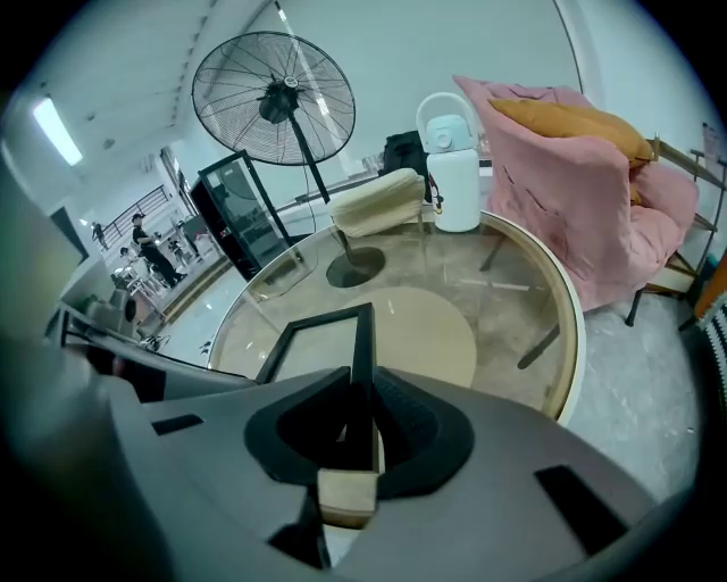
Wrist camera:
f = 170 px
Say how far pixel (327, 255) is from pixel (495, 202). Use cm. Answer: 65.0 centimetres
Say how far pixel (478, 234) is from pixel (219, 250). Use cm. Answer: 380.9 centimetres
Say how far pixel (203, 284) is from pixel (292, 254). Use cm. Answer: 291.1 centimetres
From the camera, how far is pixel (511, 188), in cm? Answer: 38.3 centimetres
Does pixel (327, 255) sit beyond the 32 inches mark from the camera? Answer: No
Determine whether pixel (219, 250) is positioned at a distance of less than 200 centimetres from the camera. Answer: No
